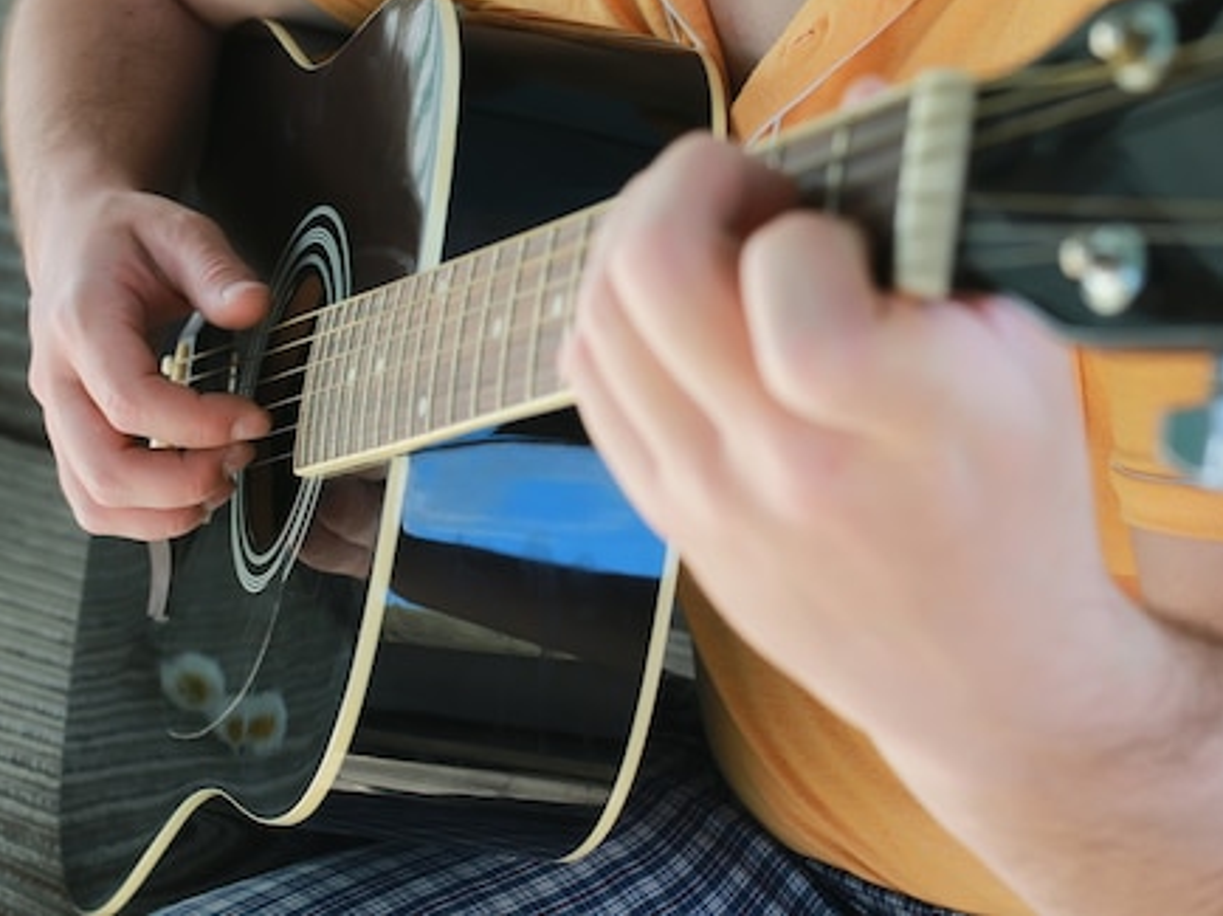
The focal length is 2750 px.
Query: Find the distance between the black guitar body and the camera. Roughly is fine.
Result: ~96 cm.
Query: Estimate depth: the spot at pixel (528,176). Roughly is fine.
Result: ~98 cm.
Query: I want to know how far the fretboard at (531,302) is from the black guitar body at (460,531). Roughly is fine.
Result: ~15 cm.
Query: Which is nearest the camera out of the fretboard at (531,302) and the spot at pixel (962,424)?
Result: The spot at pixel (962,424).
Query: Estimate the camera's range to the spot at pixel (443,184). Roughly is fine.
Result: ~97 cm.
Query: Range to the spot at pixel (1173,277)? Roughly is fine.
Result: ~67 cm.
